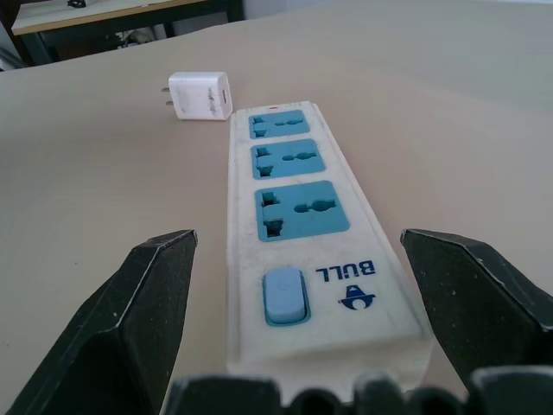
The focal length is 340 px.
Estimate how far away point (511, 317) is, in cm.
6.1
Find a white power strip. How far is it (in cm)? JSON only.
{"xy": [327, 310], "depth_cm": 9.2}
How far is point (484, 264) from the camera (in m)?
0.069
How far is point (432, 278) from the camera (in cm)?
8.8
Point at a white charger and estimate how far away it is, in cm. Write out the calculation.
Position in the image: (200, 94)
Edge pixels: (171, 95), (230, 95)
Span in pixels = 230 - 171 = 59 px
Real span ≈ 4.7 cm
Distance = focal length · real span / span in pixels = 340 · 4.7 / 59 = 27.1 cm
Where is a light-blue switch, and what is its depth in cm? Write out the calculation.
Position in the image: (285, 296)
Edge pixels: (279, 268), (289, 324)
Span in pixels = √((289 - 279)² + (324 - 268)²) = 57 px
Real span ≈ 1.7 cm
Distance = focal length · real span / span in pixels = 340 · 1.7 / 57 = 10.1 cm
